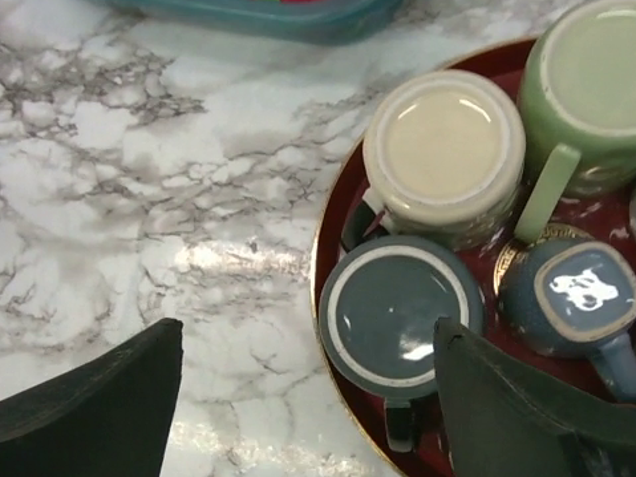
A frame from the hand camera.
- For the gripper to distance itself from the cream mug at (444, 146), does it need to move left or right? Return JSON.
- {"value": "left"}
- So in this shot, is the cream mug at (444, 146) right or left of the plate at (591, 218)? Return JSON.
- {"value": "left"}
- Down or up in the picture: which way must the plate at (591, 218) go to end up at the cream mug at (444, 146)? Return JSON.
- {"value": "up"}
